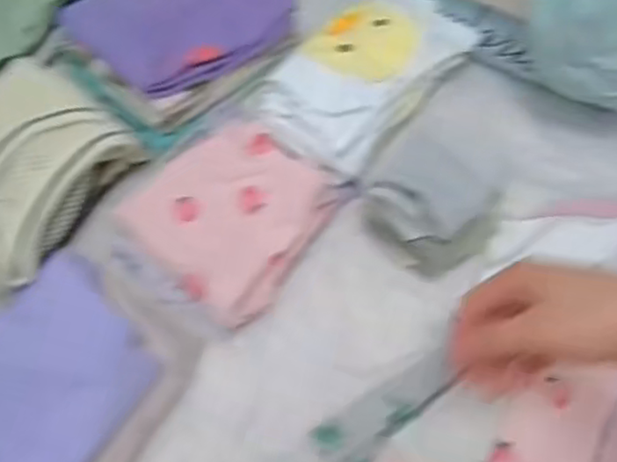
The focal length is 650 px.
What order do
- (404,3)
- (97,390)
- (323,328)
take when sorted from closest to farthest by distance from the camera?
1. (97,390)
2. (323,328)
3. (404,3)

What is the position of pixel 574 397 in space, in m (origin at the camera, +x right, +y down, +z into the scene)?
(0.223, 0.139, 0.551)

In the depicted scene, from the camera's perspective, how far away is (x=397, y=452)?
1.817 feet

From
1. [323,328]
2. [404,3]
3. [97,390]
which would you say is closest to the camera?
[97,390]

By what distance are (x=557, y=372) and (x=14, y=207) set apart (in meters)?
0.491

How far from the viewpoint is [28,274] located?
0.555m

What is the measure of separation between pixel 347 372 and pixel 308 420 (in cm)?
5.4

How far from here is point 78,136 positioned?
1.901 ft

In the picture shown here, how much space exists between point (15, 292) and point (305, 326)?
256 millimetres

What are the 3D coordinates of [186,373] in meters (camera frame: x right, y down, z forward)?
(-0.108, 0.127, 0.574)

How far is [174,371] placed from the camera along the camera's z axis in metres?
0.572

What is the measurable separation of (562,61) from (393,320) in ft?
0.948

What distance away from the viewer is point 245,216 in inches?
24.04

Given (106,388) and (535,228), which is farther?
(535,228)

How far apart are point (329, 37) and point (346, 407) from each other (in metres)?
0.361

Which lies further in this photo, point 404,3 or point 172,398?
point 404,3

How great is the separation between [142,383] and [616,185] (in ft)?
1.752

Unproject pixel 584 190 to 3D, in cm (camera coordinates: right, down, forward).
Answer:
(30.1, -4.5, 71.1)

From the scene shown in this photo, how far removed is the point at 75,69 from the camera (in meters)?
0.693

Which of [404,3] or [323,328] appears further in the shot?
[404,3]

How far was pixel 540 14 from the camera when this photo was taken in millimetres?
594

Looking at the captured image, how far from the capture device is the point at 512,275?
38.8 centimetres

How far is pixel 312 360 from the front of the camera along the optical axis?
59.1 centimetres
